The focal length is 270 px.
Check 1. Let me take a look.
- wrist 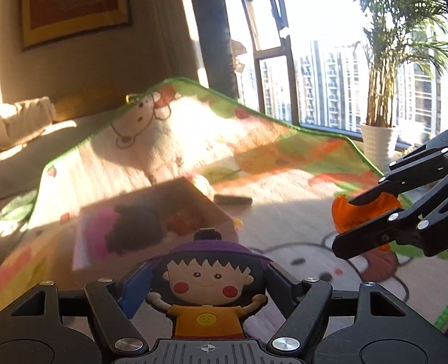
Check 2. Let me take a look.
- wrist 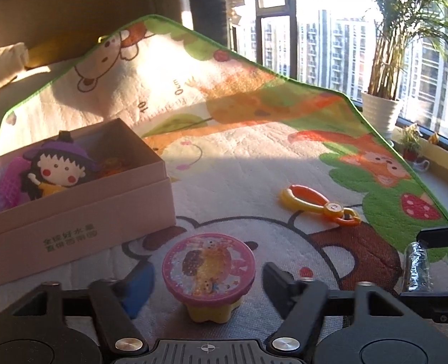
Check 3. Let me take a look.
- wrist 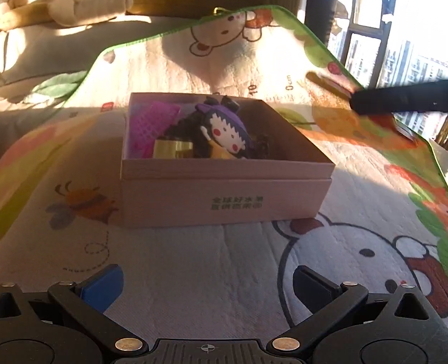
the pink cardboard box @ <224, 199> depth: 22.6 centimetres
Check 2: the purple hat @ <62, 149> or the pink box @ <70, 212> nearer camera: The pink box
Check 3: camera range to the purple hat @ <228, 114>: 29.3 centimetres
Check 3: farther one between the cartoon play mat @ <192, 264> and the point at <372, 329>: The cartoon play mat @ <192, 264>
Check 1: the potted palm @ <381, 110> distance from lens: 171.6 centimetres
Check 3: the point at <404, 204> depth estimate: 35.2 centimetres
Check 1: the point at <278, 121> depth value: 82.9 centimetres
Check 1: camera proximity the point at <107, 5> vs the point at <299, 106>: The point at <107, 5>
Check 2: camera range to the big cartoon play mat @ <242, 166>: 35.8 centimetres
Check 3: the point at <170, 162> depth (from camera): 19.3 centimetres
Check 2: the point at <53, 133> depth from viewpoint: 63.4 centimetres
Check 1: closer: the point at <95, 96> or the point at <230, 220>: The point at <230, 220>
